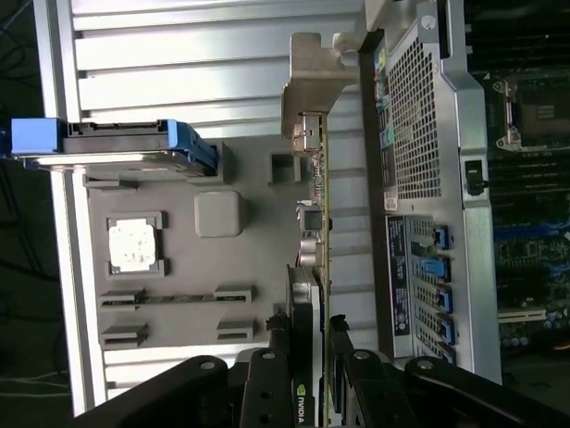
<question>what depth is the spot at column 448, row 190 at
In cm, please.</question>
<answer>It's 22.2 centimetres away.</answer>
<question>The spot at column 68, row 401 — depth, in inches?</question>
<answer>Maybe 48.2 inches.</answer>
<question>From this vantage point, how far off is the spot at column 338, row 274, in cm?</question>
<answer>The depth is 37.6 centimetres.</answer>
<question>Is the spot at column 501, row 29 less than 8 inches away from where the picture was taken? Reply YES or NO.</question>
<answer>NO.</answer>
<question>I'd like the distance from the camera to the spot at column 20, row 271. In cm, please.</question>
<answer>120.5 centimetres, roughly.</answer>
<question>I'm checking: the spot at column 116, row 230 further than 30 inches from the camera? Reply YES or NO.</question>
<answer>NO.</answer>
